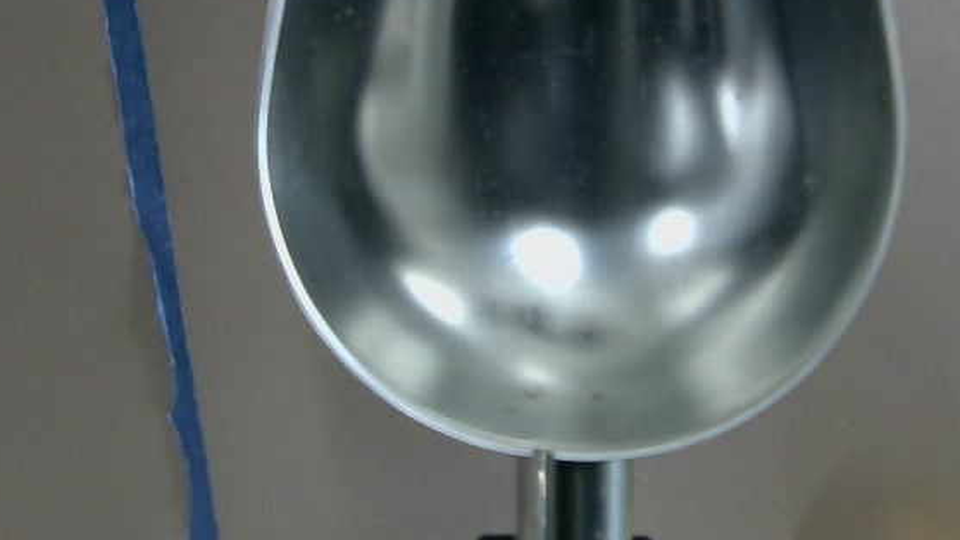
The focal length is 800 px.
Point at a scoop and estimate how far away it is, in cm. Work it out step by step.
Position in the image: (583, 99)
Edges: (259, 154), (900, 154)
Size in the image = 900 − 259 = 641 px
Actual size ≈ 12.9 cm
Depth = focal length × actual size ÷ size in the image = 800 × 12.9 ÷ 641 = 16.1 cm
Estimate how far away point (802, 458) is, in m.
0.282
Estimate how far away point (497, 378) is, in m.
0.133
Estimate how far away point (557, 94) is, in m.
0.153
